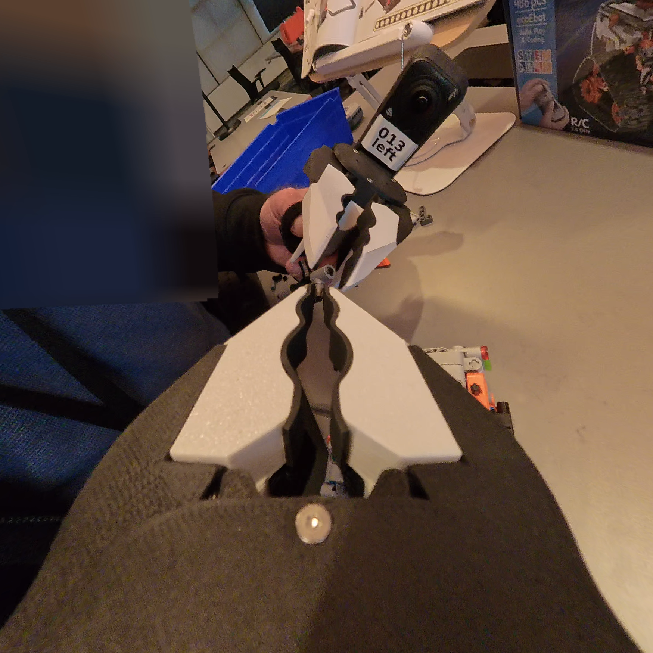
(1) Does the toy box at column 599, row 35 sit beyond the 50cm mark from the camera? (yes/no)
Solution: No
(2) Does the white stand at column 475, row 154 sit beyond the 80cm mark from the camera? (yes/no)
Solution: No
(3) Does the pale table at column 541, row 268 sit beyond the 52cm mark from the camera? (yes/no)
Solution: No
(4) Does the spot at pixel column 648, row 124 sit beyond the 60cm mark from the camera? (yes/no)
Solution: No
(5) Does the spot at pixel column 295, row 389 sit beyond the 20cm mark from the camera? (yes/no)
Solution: No
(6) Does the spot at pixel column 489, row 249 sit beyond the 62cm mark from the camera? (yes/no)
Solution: No
